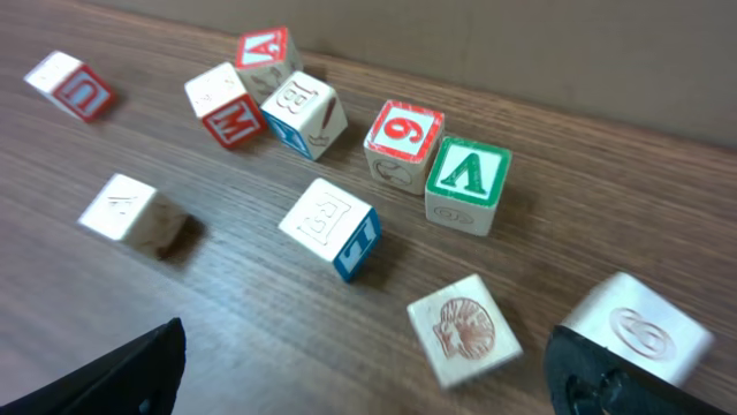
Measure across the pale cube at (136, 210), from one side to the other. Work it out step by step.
Physical size ≈ 3.0 cm
Opposite edges: (120, 241), (150, 185)
Size in pixels = √((150 − 120)² + (241 − 185)²) = 64 px
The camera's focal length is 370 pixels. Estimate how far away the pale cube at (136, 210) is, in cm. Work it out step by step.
Depth = focal length × physical size / size in pixels = 370 × 3.0 / 64 = 17.3 cm
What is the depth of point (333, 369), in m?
0.163
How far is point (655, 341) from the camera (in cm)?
12.2
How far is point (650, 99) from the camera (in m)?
0.179
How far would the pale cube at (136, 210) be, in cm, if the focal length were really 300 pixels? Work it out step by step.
Depth = focal length × physical size / size in pixels = 300 × 3.0 / 64 = 14.1 cm
